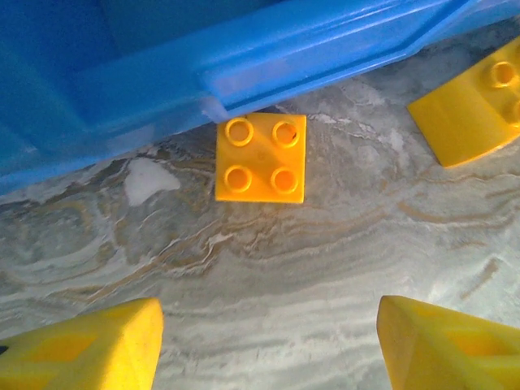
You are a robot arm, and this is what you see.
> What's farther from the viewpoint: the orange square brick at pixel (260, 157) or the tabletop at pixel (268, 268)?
The tabletop.
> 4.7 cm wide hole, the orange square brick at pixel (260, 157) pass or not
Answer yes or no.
Yes.
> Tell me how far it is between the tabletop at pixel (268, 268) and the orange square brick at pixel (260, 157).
About 4.9 cm.
